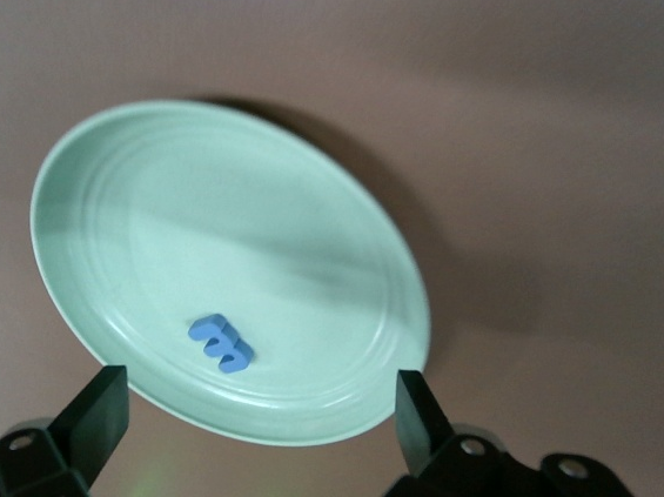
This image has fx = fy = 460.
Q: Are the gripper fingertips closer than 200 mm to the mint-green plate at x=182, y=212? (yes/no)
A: Yes
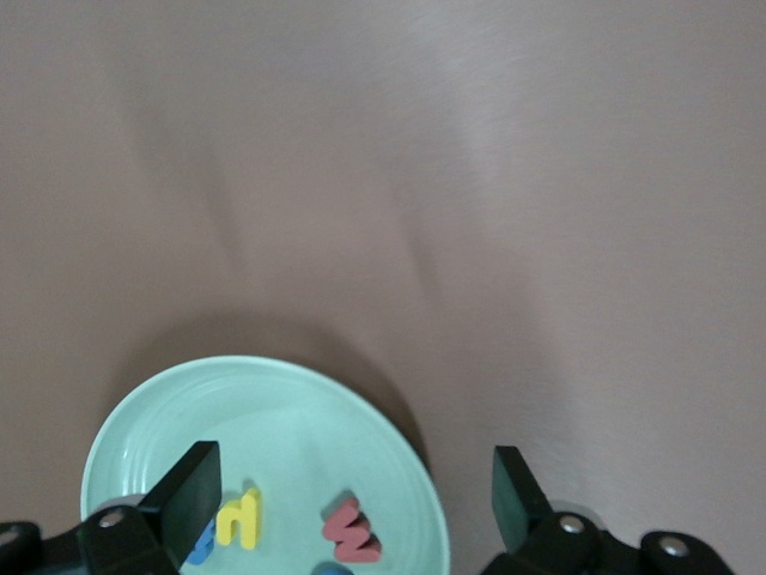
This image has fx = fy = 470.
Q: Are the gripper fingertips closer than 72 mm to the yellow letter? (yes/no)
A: No
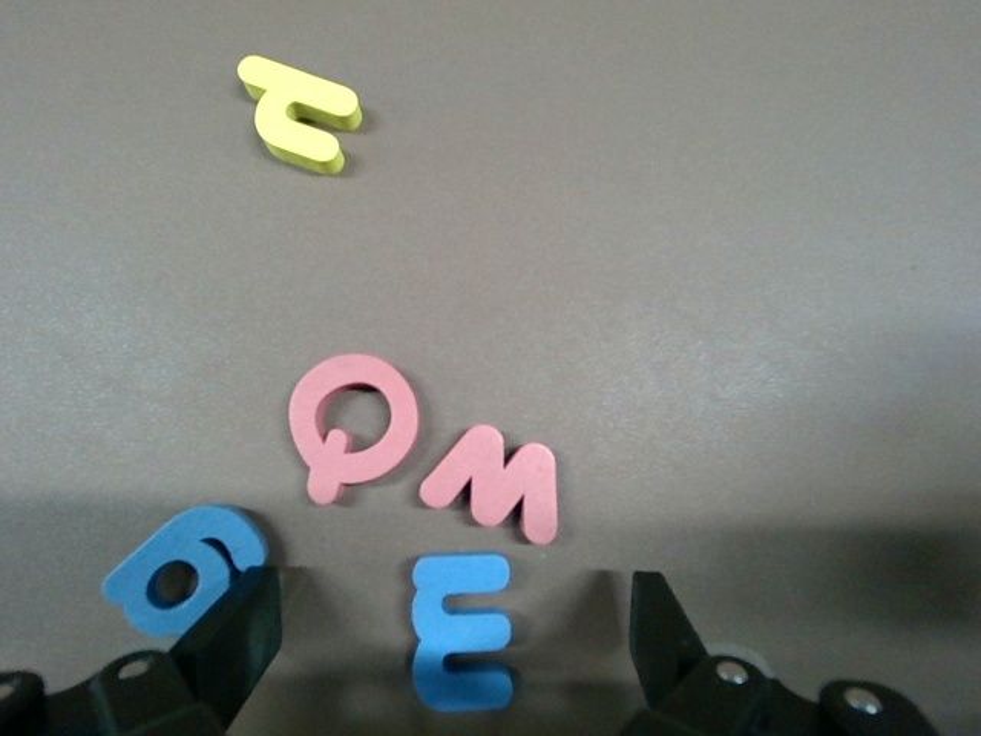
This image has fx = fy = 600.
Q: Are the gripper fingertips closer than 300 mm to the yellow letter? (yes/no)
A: Yes
